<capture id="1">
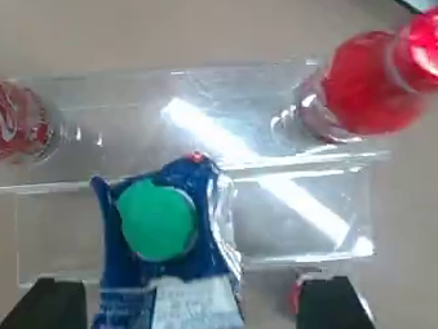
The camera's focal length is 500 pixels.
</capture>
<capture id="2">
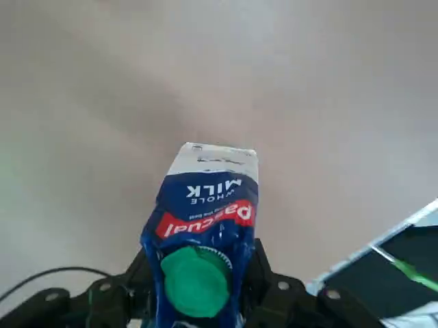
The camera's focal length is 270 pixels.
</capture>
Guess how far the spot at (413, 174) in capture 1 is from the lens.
Around 50.0 cm.
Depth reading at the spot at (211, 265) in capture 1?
21.5 cm or so.
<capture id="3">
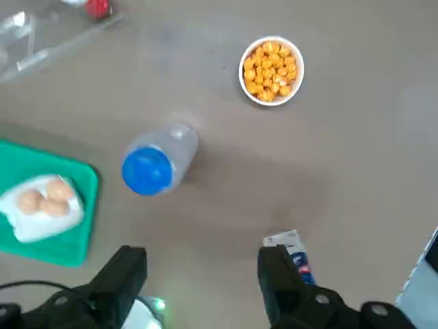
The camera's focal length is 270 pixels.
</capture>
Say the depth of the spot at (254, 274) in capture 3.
The depth is 66.3 cm.
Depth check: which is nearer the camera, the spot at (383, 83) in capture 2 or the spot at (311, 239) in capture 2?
It looks like the spot at (383, 83) in capture 2 is nearer.
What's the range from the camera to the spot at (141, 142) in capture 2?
Looks like 39.5 cm.
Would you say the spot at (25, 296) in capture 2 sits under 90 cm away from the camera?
Yes
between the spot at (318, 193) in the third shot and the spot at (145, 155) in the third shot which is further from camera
The spot at (318, 193) in the third shot, I'd say.
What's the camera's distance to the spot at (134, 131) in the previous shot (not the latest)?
It's 38.9 cm away.
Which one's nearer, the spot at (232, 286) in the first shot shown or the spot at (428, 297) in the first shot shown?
The spot at (232, 286) in the first shot shown, by the look of it.
